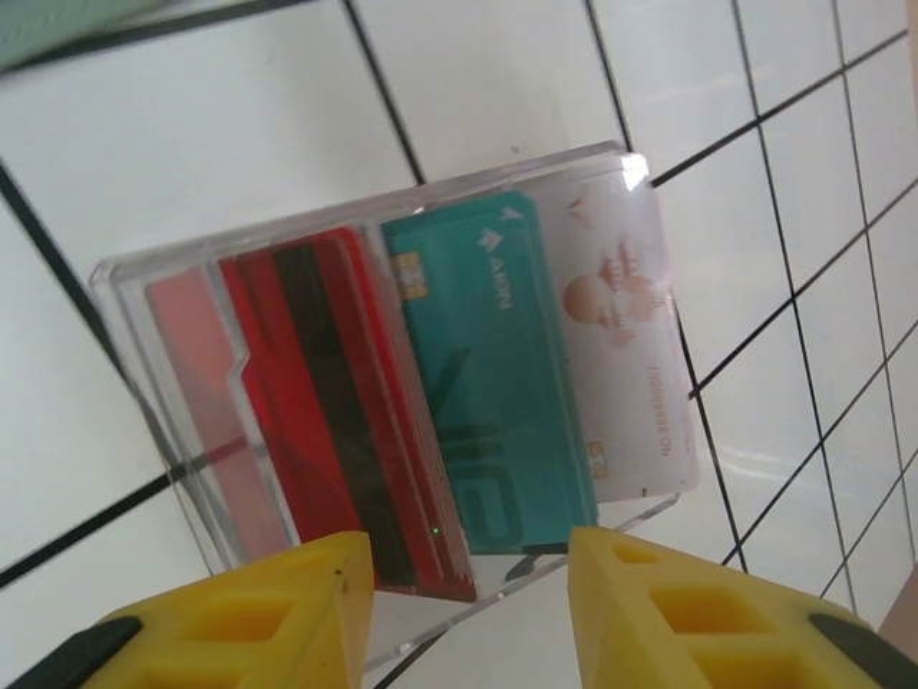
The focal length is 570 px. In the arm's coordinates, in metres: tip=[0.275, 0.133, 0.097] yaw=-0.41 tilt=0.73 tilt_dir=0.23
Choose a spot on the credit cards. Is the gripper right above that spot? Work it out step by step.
Credit cards: pixel (474, 386)
Spot straight below the gripper: (358, 496)
Gap right in the image ≈ 0.027 m
Gap up in the image ≈ 0.023 m
Image right, in the arm's axes = (cos(yaw), sin(yaw)) = (cos(-0.41), sin(-0.41)) = (0.917, -0.399)
Image up, in the arm's axes = (-sin(yaw), cos(yaw)) = (0.399, 0.917)
Move = gap right × image right + gap up × image up = 0.027 × (0.917, -0.399) + 0.023 × (0.399, 0.917) = (0.034, 0.010) m
Goal = tip + move = (0.275, 0.133) + (0.034, 0.010) = (0.309, 0.143) m
Distance to move = √(0.034² + 0.010²) = 0.035 m
Lined up (within 0.02 m)? 0.035 ≥ 0.02, so no
